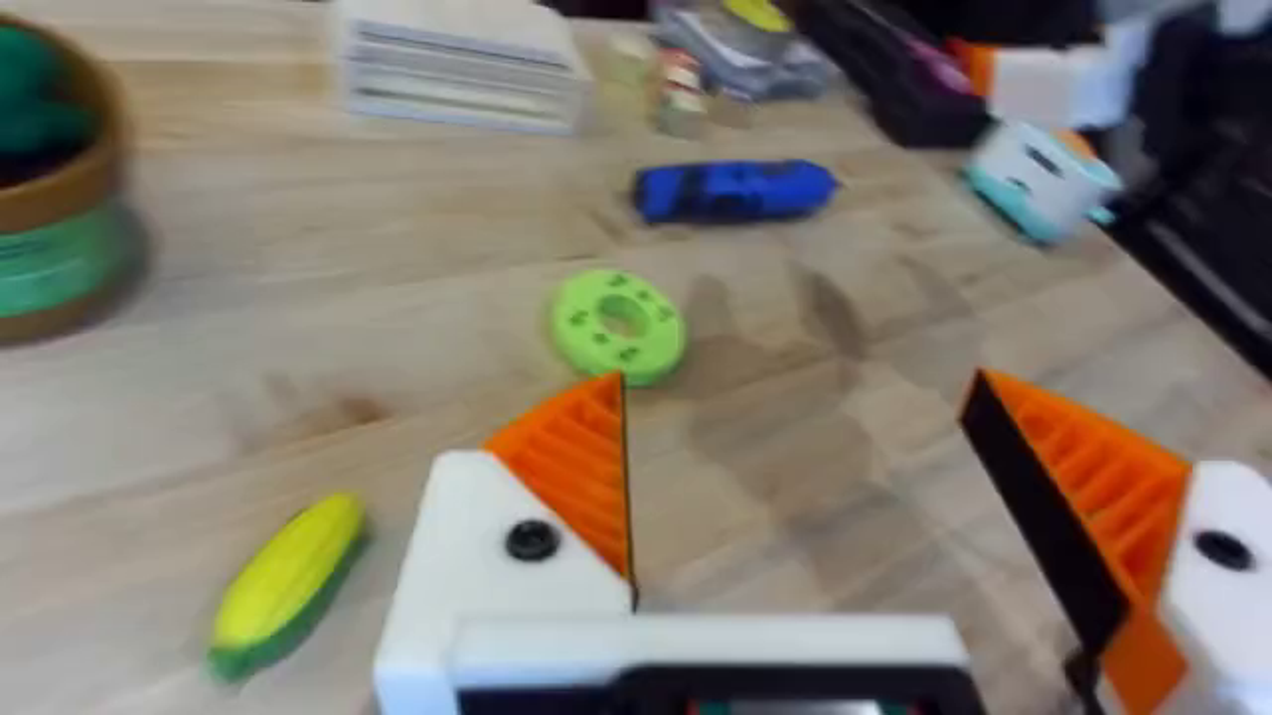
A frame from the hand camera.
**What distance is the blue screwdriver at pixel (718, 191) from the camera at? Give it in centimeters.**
~57.9 centimeters.

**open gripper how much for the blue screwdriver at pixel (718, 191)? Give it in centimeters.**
~4.8 centimeters.

